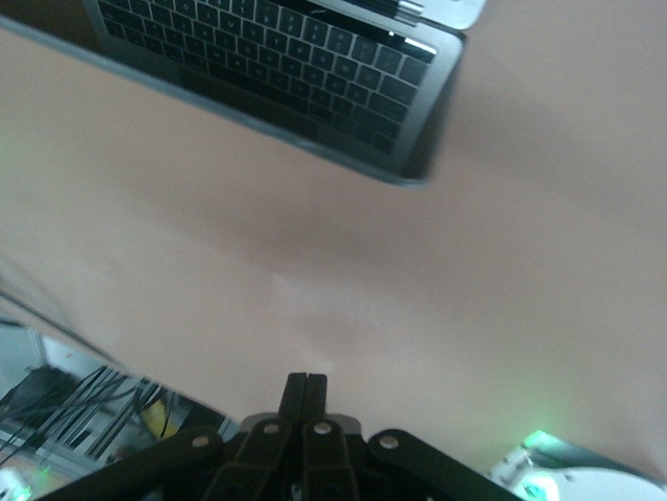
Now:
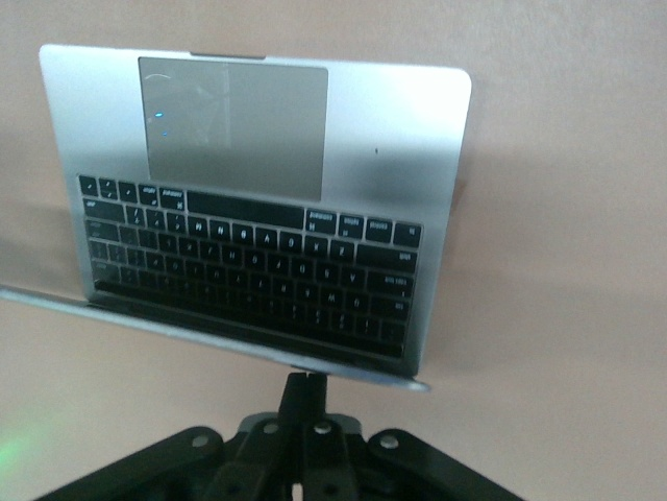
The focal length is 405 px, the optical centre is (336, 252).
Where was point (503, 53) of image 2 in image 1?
out of view
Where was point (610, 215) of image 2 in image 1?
out of view
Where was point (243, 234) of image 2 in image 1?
out of view
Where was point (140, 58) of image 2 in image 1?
out of view
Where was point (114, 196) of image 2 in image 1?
out of view
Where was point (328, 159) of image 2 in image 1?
out of view
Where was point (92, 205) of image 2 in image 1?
out of view
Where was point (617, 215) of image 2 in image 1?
out of view
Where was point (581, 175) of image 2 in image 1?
out of view
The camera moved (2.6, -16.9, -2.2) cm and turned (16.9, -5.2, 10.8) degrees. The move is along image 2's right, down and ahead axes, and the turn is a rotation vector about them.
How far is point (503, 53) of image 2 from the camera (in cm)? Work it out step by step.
Match in image 1: out of view, so can't triangulate
Estimated depth ≈ 22.4 cm
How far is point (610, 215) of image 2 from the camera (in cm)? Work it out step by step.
Match in image 1: out of view, so can't triangulate
Estimated depth ≈ 23.7 cm
